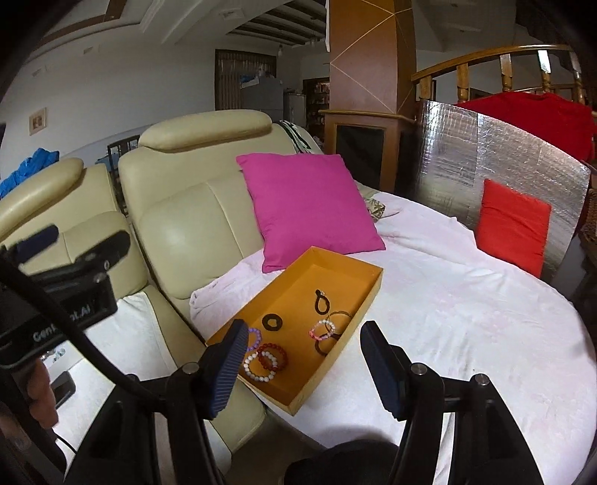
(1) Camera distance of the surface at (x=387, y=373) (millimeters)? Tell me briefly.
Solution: Maybe 80 millimetres.
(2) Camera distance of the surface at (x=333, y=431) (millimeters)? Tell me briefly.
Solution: Maybe 310 millimetres.
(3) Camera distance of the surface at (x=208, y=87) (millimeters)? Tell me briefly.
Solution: Maybe 3050 millimetres.
